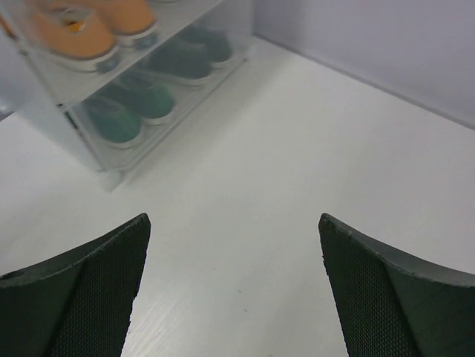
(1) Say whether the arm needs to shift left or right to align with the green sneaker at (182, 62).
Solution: Left.
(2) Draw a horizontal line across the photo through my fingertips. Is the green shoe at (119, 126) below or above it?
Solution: Above.
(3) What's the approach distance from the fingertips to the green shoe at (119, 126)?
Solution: About 270 mm.
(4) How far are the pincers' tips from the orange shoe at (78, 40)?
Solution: About 330 mm.
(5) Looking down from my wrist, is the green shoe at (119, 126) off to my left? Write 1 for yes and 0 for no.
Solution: 1
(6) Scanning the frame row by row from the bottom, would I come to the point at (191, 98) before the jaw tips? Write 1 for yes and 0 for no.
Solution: 0.
